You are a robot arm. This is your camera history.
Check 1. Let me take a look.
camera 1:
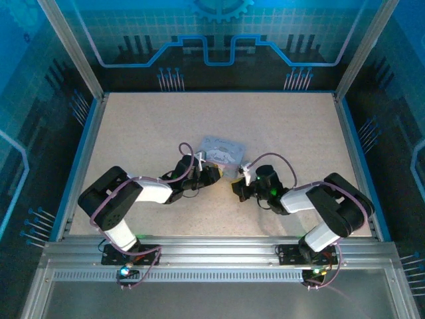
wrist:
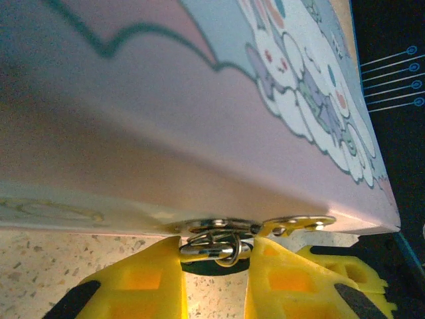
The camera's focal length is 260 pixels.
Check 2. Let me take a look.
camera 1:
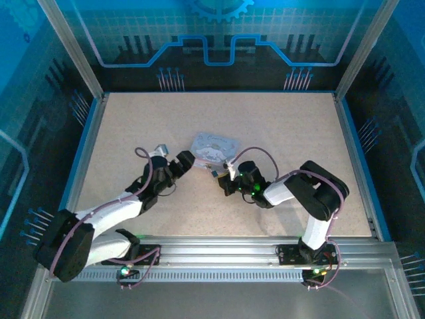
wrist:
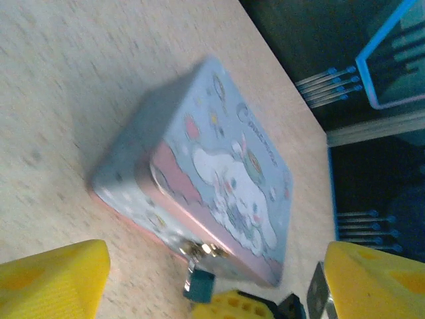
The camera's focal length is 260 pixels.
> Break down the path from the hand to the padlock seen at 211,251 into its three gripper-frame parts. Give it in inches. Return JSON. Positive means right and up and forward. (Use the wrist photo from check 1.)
{"right_in": -0.1, "up_in": 0.4, "forward_in": -0.4}
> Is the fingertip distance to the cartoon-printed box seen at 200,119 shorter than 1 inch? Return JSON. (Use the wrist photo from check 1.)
{"result": false}
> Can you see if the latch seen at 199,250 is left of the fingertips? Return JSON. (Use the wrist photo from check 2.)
{"result": true}
